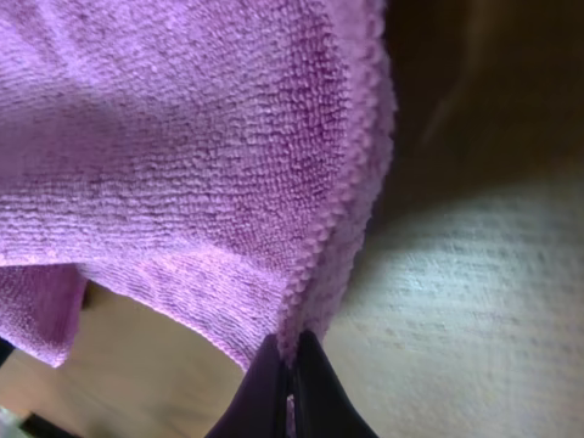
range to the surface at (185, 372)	19.4 cm.
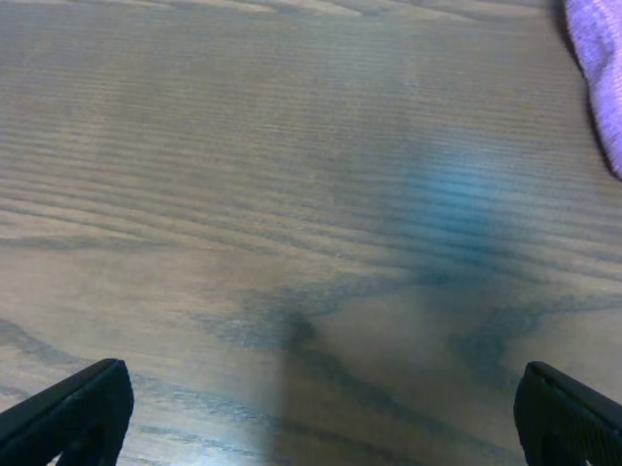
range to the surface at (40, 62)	28.4 cm.
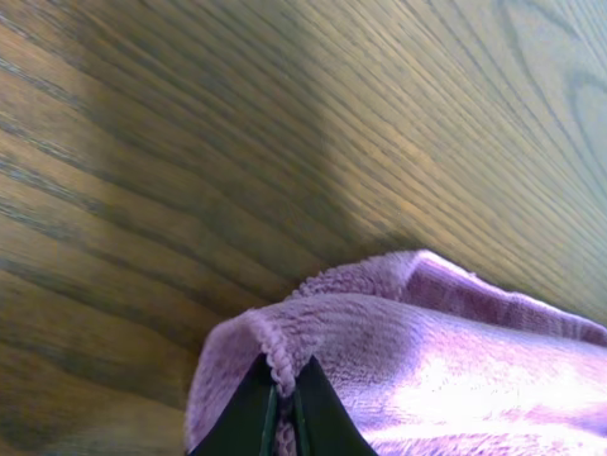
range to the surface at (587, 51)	29.1 cm.
